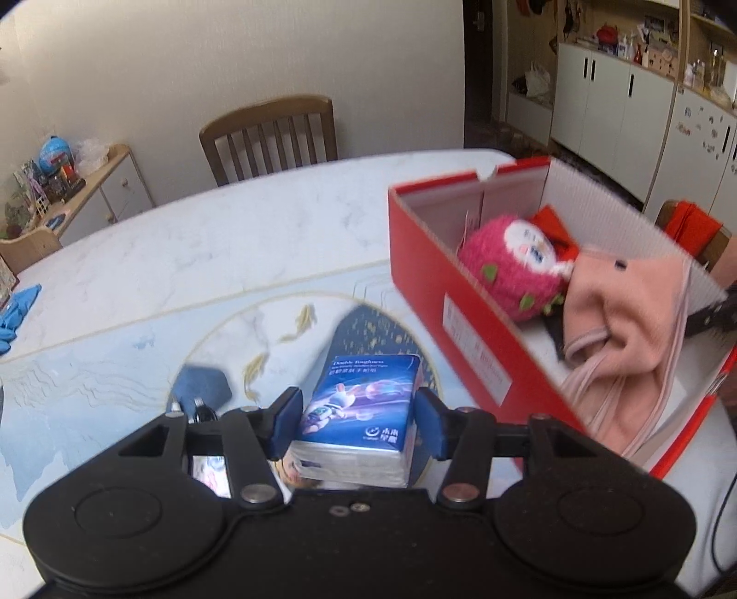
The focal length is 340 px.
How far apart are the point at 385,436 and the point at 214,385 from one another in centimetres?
22.1

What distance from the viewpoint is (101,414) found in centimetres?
27.0

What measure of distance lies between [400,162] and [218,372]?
0.45 meters

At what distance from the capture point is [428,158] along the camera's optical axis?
0.55m

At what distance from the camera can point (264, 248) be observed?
1.364 ft

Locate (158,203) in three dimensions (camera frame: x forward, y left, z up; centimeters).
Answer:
(112.9, 79.7, 43.5)

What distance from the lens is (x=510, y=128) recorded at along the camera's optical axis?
2413 millimetres

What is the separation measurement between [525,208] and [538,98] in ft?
8.60

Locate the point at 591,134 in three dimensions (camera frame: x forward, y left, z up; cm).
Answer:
(163.7, -149.8, 116.9)

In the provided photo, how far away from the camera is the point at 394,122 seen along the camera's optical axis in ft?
3.72

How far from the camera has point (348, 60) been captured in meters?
0.92

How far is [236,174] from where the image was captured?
1075mm

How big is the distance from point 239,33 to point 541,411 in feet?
4.02

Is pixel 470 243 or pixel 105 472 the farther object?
pixel 470 243

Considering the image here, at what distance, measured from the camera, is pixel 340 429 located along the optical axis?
0.13 m

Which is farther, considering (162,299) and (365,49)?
(365,49)

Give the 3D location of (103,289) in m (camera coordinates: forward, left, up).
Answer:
(0.411, 0.391, 0.037)

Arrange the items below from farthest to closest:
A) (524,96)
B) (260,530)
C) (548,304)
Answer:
(524,96), (548,304), (260,530)

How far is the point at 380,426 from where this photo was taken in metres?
0.13

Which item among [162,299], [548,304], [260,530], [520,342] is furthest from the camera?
[162,299]

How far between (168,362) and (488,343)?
298mm

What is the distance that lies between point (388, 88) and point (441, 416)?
1247 millimetres
